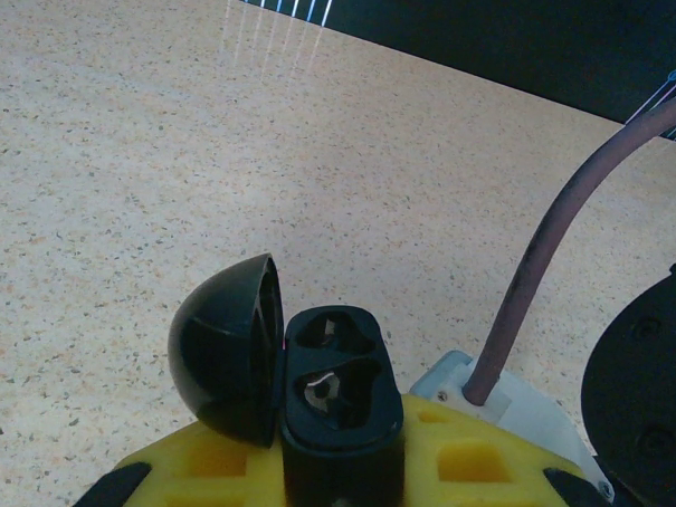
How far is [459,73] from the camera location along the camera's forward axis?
580 mm

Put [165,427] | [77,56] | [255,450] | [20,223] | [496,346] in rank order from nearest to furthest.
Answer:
[255,450], [496,346], [165,427], [20,223], [77,56]

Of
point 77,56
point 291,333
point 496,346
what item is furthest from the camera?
point 77,56

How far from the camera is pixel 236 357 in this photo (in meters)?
0.061

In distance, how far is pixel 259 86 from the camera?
413mm

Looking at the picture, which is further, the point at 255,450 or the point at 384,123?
the point at 384,123

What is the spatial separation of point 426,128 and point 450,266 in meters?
0.183

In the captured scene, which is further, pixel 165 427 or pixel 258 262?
pixel 165 427

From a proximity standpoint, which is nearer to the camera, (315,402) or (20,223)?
(315,402)

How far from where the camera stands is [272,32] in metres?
0.480

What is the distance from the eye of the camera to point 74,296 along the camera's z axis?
24.1cm

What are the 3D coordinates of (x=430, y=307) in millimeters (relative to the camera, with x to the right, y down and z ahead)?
(69, 40, 323)

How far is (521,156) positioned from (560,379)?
0.278m

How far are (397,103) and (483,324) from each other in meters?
0.269

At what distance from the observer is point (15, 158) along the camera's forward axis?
0.919ft

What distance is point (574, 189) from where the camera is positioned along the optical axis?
0.119 meters

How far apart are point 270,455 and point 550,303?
1.191ft

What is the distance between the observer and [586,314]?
378 millimetres

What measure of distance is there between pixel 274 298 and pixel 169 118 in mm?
305

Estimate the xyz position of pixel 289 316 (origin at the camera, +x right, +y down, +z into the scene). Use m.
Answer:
(-0.031, 0.041, 0.279)

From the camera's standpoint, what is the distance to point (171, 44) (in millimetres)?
407

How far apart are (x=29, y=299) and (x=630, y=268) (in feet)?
1.689

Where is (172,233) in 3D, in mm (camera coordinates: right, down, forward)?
(-109, -13, 287)
